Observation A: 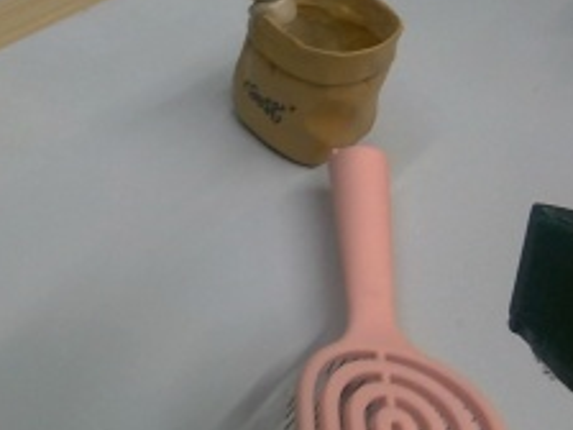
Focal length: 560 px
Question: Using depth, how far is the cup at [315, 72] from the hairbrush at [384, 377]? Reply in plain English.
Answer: The segment joining the cup at [315, 72] and the hairbrush at [384, 377] has a length of 142 millimetres.

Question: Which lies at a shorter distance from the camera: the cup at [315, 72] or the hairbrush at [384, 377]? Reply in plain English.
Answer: Weighing the cup at [315, 72] against the hairbrush at [384, 377] for camera distance, the nearer is the hairbrush.

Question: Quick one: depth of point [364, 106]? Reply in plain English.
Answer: The depth of point [364, 106] is 303 millimetres.

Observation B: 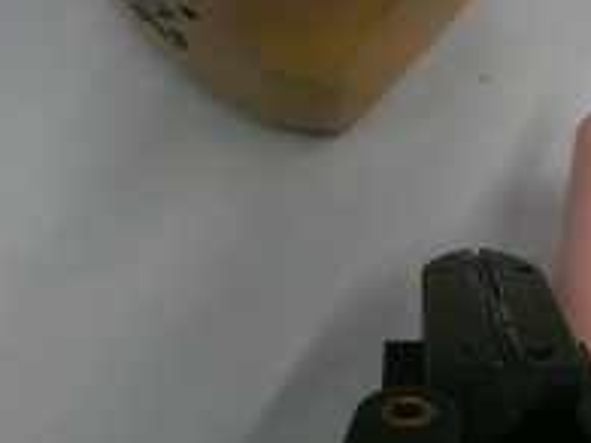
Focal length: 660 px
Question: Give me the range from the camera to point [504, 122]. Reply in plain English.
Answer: In camera coordinates, point [504, 122] has a depth of 132 millimetres.

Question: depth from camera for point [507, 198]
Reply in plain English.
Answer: Looking through the camera, point [507, 198] is about 127 millimetres away.

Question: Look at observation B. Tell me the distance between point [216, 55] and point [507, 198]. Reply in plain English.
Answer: Measured in 3D, the distance from point [216, 55] to point [507, 198] is 60 millimetres.

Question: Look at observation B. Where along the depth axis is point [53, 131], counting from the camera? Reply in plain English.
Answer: The distance between the camera and point [53, 131] comes out to 152 millimetres.

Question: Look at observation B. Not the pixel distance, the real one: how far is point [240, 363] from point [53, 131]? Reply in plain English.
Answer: The real-world distance between point [240, 363] and point [53, 131] is approximately 65 millimetres.

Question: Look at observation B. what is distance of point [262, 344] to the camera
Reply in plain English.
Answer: The camera is separated from point [262, 344] by 129 millimetres.

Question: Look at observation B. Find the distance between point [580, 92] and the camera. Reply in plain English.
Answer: Point [580, 92] is at a depth of 130 millimetres.

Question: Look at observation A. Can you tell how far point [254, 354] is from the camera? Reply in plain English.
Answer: The z-distance from the camera to point [254, 354] is 247 millimetres.

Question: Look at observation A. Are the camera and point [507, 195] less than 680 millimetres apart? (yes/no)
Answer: Yes.

